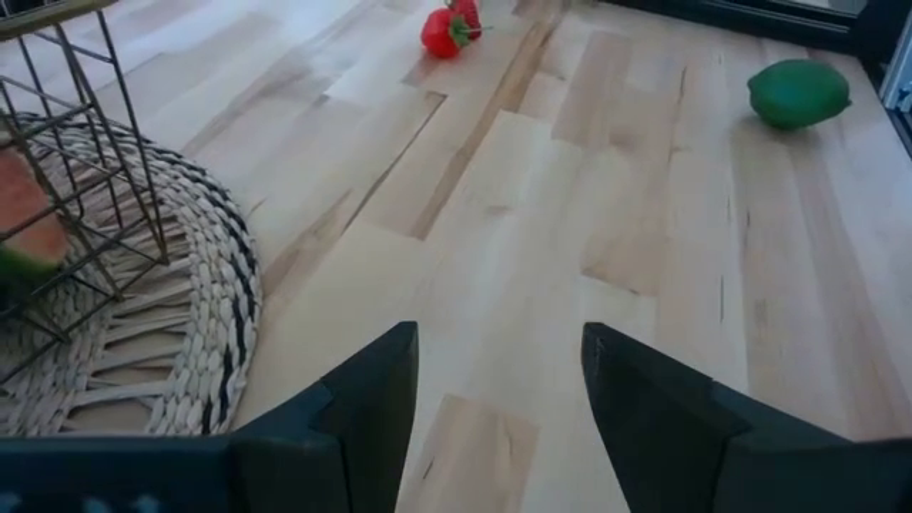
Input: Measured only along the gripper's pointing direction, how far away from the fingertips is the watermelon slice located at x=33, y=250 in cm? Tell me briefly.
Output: 8.9 centimetres forward.
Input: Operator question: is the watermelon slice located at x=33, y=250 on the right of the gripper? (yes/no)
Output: no
